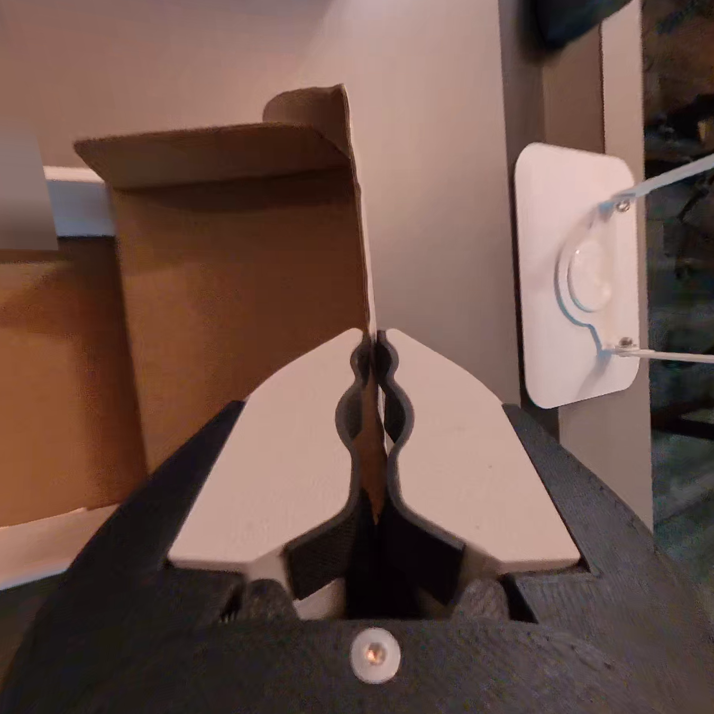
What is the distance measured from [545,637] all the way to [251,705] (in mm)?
35

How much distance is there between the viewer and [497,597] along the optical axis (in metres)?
0.058

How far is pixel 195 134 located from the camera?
0.469 feet

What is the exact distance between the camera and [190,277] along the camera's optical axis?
17.8cm

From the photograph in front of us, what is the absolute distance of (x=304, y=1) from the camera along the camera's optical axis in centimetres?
26.8

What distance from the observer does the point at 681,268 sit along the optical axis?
5.666ft

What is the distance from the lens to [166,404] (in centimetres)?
18.3

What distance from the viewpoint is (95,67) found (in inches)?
8.73

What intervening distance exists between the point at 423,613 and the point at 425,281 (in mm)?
218

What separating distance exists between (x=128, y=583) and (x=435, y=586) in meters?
0.048

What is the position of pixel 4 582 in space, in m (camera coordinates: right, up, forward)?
(-0.128, -0.082, 0.161)

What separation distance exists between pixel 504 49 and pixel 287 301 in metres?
0.314

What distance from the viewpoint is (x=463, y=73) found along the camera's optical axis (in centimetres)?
32.3

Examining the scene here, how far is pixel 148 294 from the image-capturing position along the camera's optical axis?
0.180m

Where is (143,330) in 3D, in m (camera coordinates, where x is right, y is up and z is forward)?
(-0.088, 0.011, 0.182)

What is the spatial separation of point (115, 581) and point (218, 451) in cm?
2.7

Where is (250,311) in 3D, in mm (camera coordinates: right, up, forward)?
(-43, 19, 178)

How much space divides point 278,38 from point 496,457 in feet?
0.943
